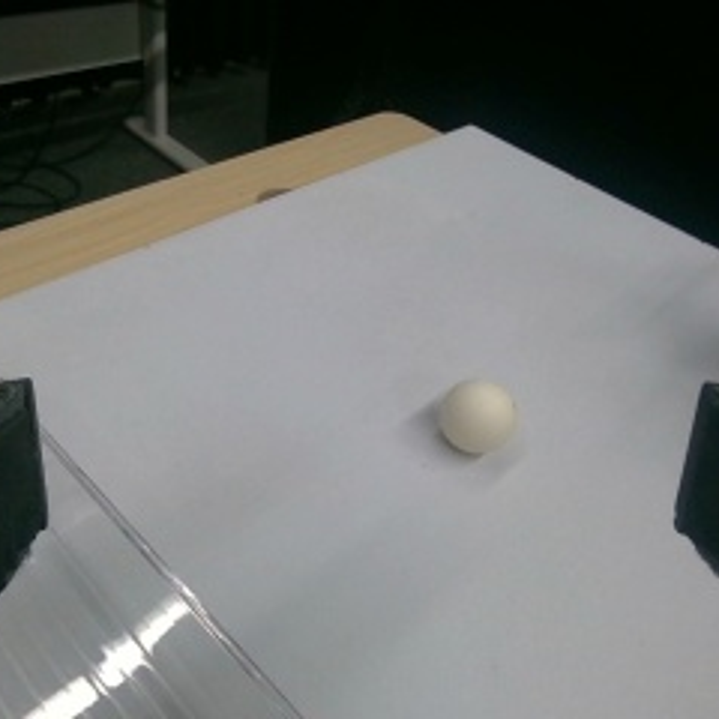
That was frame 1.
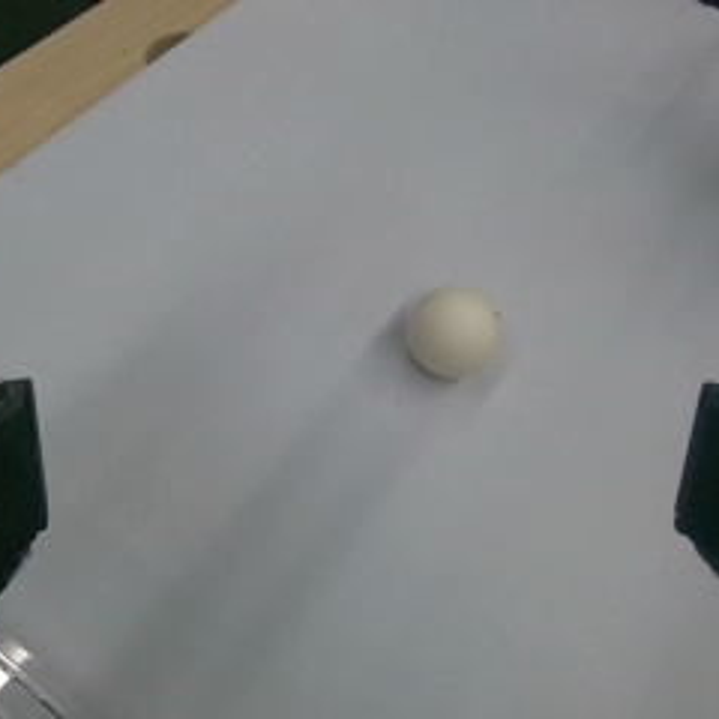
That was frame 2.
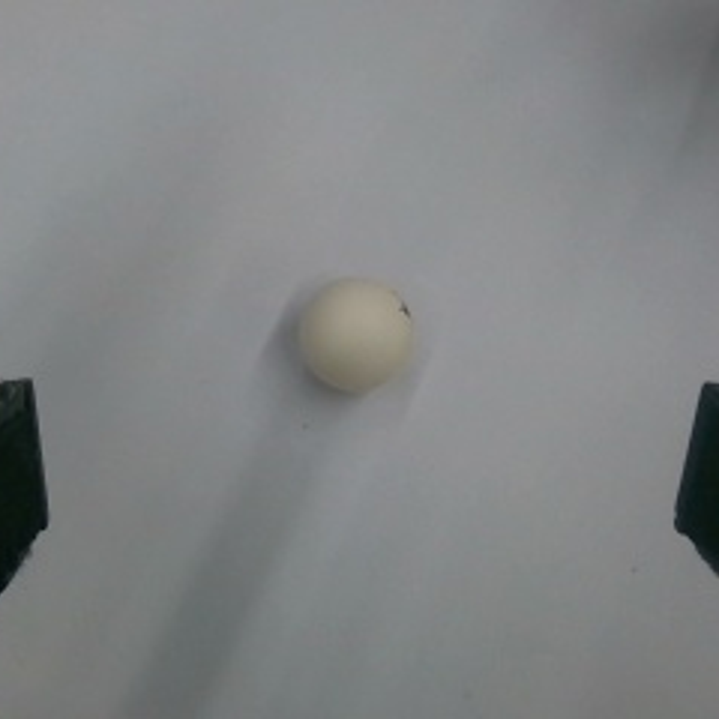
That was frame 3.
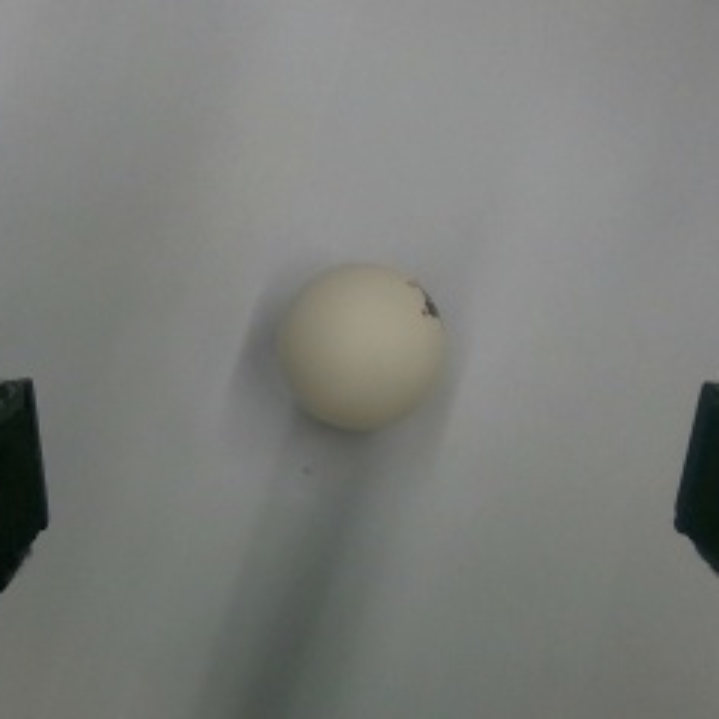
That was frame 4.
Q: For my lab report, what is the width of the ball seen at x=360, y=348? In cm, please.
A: around 3.9 cm
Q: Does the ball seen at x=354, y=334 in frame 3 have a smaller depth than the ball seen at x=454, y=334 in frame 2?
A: yes
